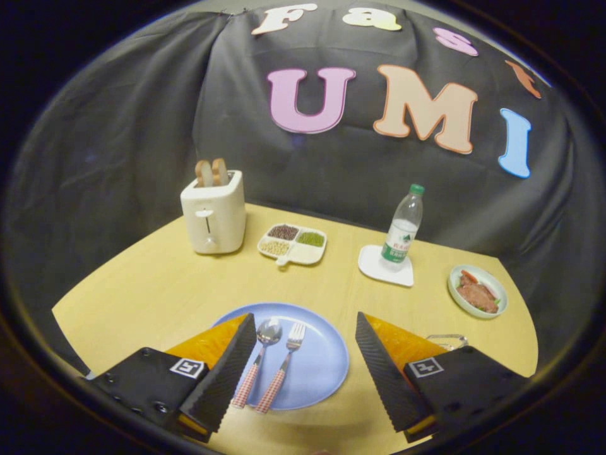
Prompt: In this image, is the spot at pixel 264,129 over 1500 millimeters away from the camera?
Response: No

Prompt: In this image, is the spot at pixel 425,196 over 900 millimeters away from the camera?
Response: No

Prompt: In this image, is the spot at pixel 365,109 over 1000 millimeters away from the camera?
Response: No

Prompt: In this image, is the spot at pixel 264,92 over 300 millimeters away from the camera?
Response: Yes

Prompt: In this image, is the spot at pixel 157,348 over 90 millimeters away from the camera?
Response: Yes

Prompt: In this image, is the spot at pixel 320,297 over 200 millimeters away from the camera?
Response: Yes

